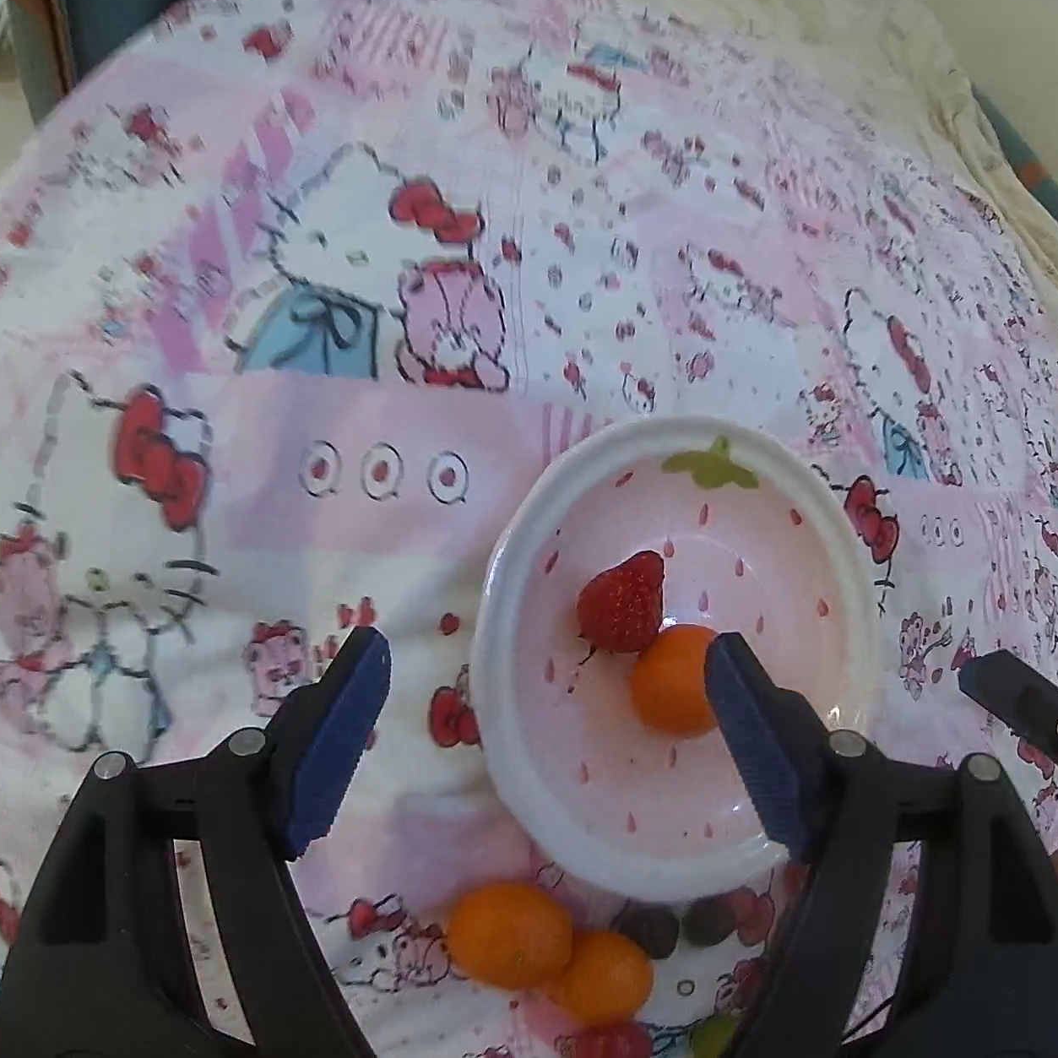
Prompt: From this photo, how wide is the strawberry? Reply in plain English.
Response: Looks like 3.0 cm.

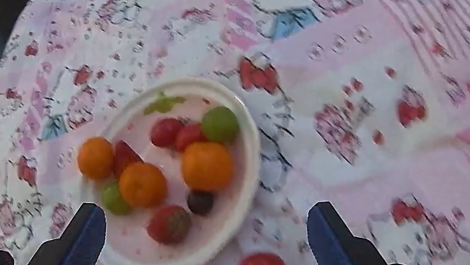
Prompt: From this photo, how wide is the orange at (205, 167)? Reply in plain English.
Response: Looks like 4.2 cm.

